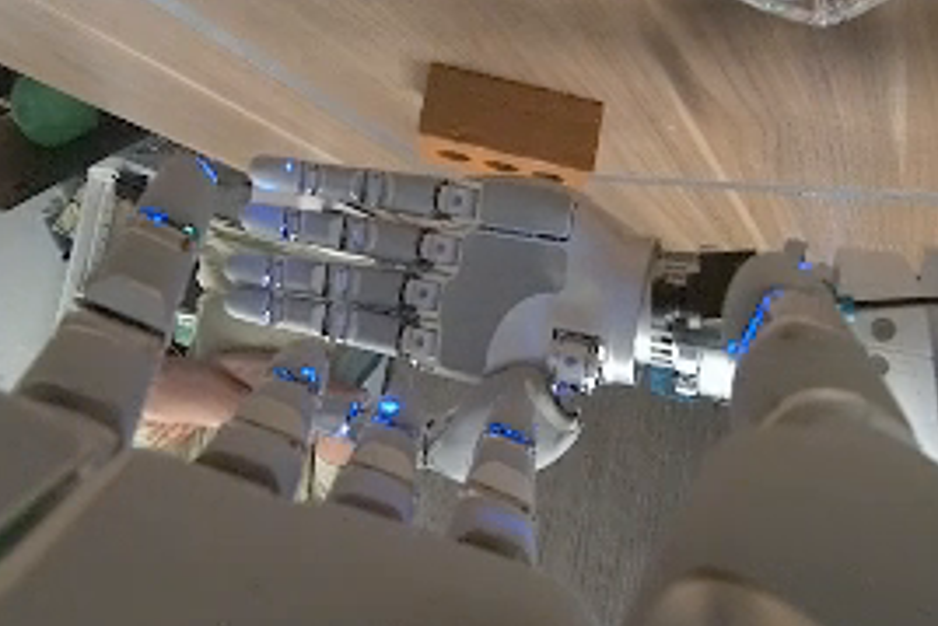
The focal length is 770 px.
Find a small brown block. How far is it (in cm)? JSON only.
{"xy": [498, 127], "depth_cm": 42.5}
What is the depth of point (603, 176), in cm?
57.3
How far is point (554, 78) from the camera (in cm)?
41.6
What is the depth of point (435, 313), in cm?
35.0
